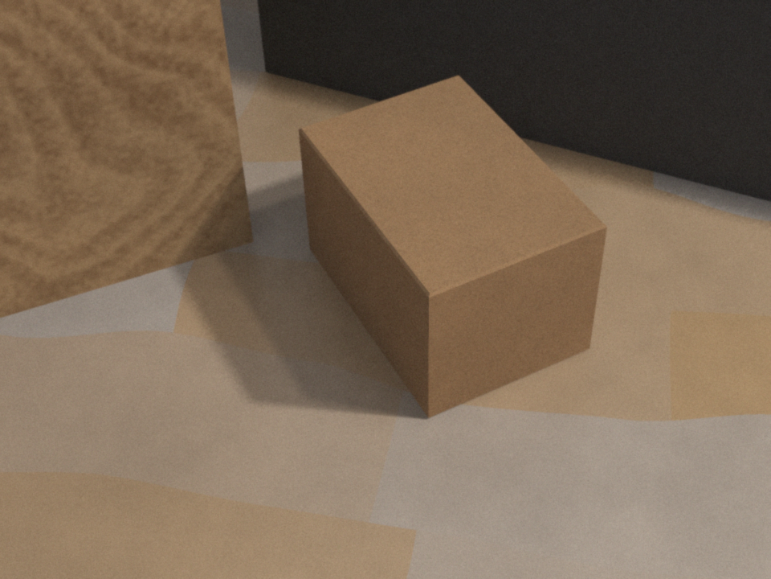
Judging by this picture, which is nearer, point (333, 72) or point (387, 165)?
point (387, 165)

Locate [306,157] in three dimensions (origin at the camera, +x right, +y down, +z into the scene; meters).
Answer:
(-0.027, -0.046, 0.419)

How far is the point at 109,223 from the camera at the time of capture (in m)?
0.427

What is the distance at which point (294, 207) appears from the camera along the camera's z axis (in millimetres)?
474

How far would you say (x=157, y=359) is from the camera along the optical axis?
420mm

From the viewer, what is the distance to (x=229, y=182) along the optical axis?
1.434 ft

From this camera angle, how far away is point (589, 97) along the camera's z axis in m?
0.473

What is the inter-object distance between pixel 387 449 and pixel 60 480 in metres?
0.105

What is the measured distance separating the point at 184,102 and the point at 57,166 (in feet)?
0.155

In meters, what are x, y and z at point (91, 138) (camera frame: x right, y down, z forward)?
(-0.098, -0.050, 0.401)

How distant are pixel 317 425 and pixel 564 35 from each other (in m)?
0.178

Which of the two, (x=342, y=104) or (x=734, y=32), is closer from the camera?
(x=734, y=32)

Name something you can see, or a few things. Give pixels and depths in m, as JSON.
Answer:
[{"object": "box", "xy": [450, 241], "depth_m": 0.373}]

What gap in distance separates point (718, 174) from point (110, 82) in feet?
0.769

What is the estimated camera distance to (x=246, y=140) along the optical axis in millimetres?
505

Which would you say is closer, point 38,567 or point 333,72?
point 38,567

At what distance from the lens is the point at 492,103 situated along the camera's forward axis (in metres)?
0.496

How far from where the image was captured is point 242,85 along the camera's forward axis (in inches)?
20.94
